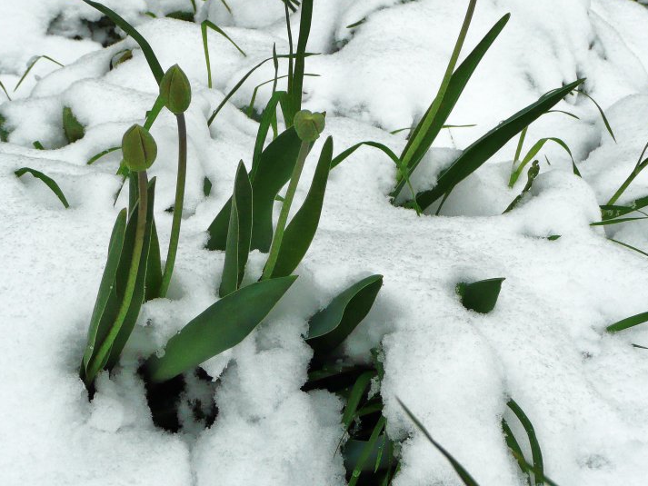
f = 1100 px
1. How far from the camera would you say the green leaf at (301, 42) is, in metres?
Approximately 0.92 metres
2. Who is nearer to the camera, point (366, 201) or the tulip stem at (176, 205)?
The tulip stem at (176, 205)
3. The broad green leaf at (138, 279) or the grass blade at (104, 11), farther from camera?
The grass blade
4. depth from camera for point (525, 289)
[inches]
Approximately 36 inches
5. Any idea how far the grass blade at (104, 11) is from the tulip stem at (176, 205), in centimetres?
Approximately 23 centimetres
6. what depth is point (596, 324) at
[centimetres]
Approximately 91 centimetres
